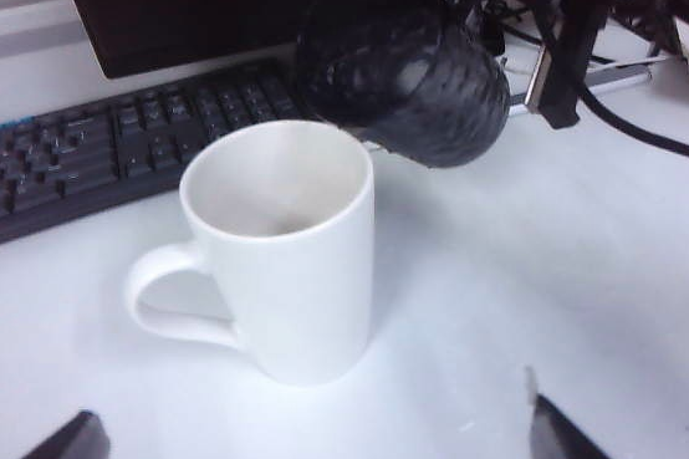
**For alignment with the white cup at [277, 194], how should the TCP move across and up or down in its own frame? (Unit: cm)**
left: 3.8 / down: 5.8

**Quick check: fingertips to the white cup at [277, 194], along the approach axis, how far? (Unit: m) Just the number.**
0.184

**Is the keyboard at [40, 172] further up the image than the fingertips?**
yes

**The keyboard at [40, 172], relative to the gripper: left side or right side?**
left

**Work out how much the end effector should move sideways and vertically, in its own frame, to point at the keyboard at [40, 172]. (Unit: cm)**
left: 23.6 / down: 10.9

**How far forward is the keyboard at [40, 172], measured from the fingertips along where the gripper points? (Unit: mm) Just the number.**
310

